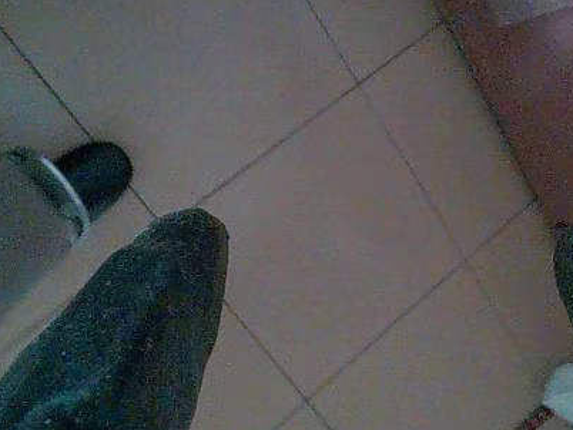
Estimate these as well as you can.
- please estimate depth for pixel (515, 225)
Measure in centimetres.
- 82.9 cm.
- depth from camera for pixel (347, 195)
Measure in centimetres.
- 73.9 cm.
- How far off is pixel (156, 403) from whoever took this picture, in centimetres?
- 6.9 cm.
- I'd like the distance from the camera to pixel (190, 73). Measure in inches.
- 25.9 in.
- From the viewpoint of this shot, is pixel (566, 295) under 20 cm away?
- Yes.
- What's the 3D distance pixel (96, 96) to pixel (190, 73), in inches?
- 4.1 in.
